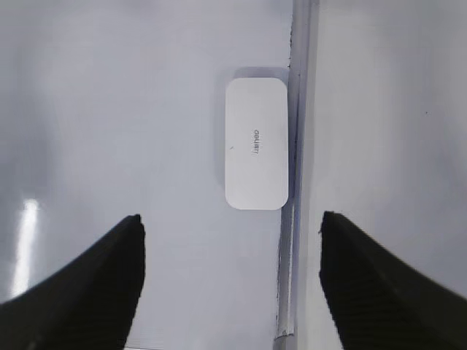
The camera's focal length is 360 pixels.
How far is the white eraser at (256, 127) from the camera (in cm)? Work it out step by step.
Physical span ≈ 12.9 cm
Opposite edges: (256, 78), (256, 209)
Apparent span = 209 − 78 = 131 px
Distance from the camera = focal length × physical span / apparent span = 360 × 12.9 / 131 = 35.5 cm
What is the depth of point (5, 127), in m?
0.393
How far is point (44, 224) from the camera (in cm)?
38.1
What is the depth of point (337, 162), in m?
0.377
